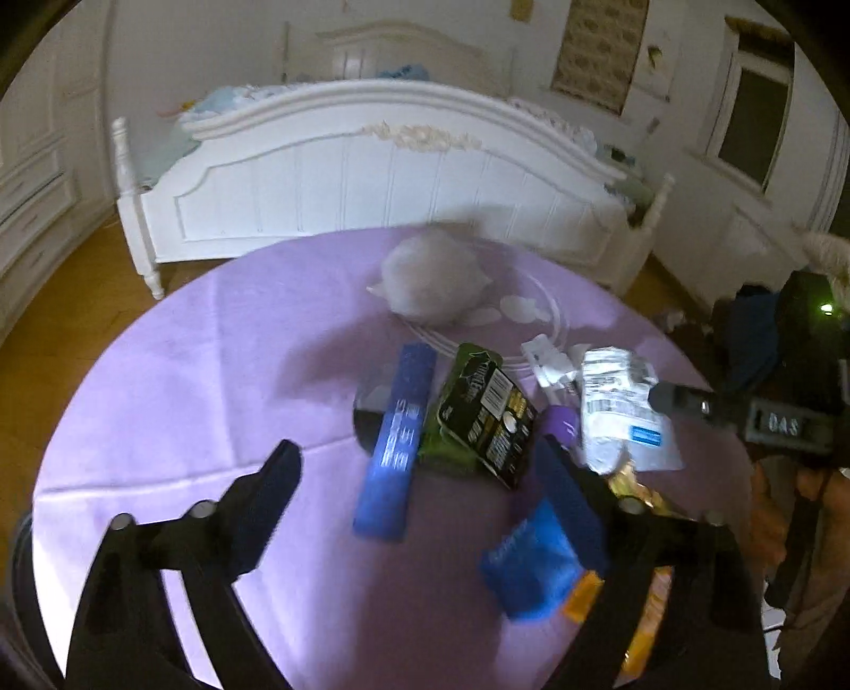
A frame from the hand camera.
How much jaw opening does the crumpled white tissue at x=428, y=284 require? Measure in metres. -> 0.067 metres
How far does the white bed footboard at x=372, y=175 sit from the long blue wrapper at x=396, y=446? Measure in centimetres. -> 85.9 centimetres
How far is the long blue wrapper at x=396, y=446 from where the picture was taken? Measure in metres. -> 0.144 metres
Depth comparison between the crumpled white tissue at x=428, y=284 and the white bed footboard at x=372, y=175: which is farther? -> the white bed footboard
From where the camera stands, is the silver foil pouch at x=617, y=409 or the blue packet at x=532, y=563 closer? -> the blue packet
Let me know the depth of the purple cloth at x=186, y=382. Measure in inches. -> 6.3 inches
